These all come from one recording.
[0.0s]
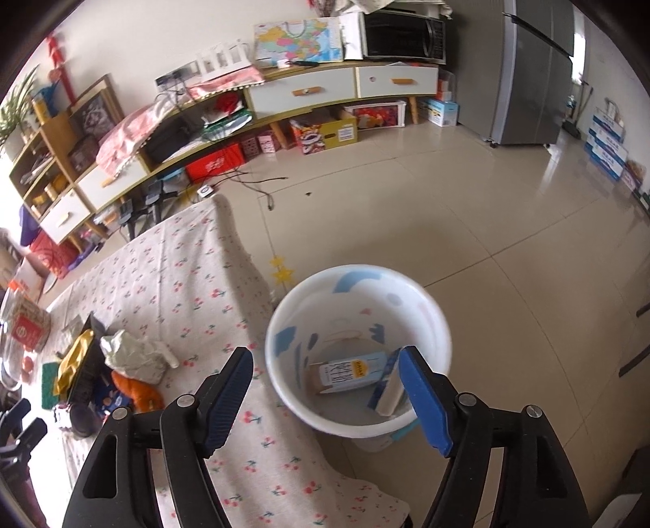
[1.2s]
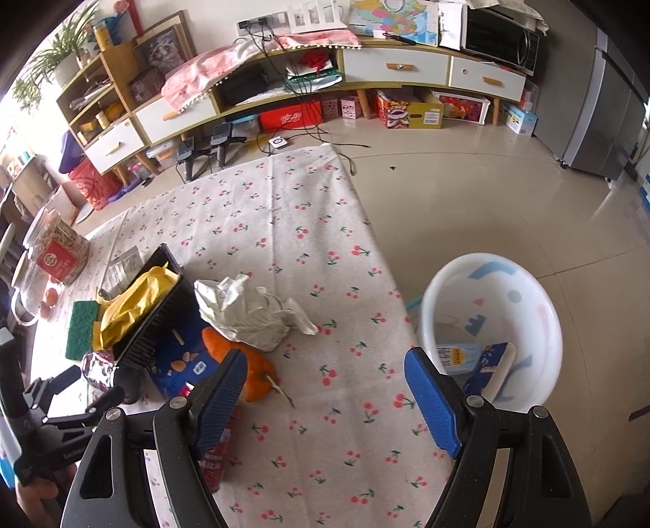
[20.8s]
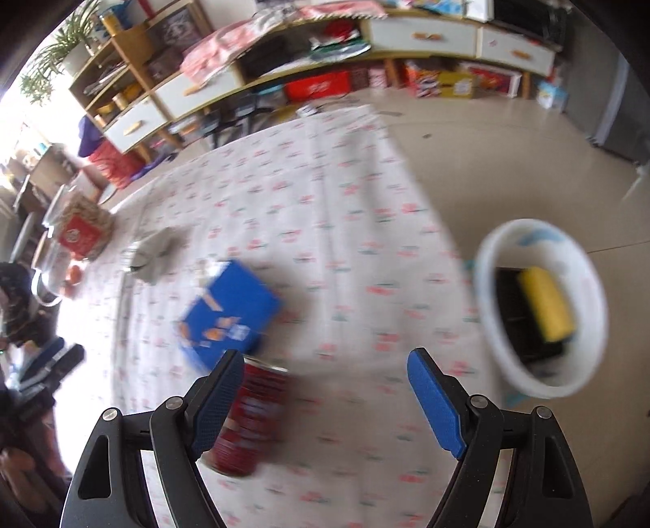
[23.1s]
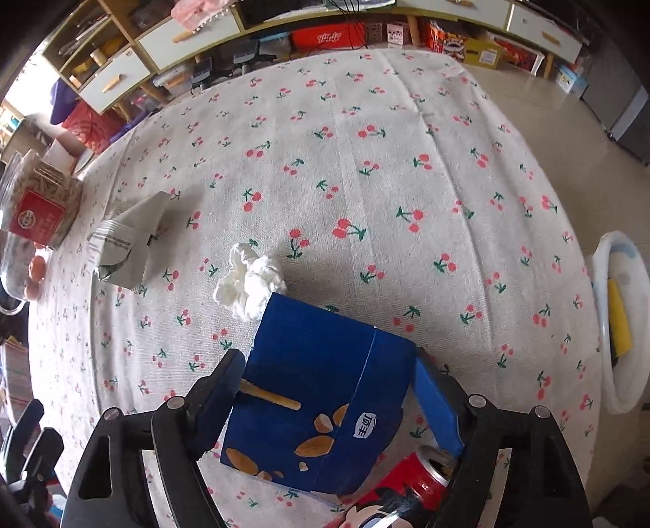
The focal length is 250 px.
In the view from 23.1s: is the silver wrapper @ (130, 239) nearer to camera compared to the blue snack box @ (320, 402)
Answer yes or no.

No.

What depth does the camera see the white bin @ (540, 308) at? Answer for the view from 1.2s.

I'd estimate 22.3 centimetres.

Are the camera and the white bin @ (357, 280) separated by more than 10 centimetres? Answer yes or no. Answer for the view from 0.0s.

Yes.

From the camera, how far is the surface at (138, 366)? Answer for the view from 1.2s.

That's 17.9 centimetres.

